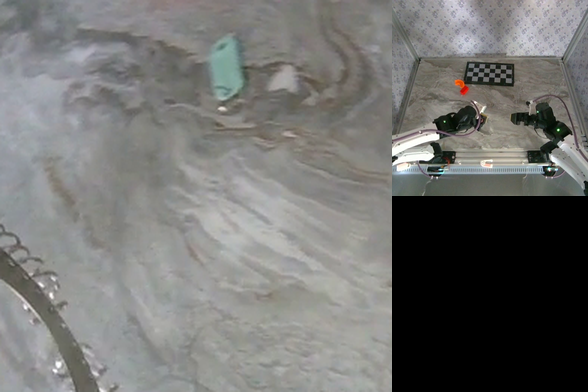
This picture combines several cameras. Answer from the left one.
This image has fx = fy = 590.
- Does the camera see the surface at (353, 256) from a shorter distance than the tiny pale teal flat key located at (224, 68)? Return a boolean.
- true
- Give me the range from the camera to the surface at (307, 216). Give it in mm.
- 296 mm
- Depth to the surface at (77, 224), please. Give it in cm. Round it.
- 43 cm
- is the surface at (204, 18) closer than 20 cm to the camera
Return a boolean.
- false
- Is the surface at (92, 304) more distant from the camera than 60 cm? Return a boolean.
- false
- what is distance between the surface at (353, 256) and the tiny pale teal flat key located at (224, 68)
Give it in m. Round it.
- 0.16 m
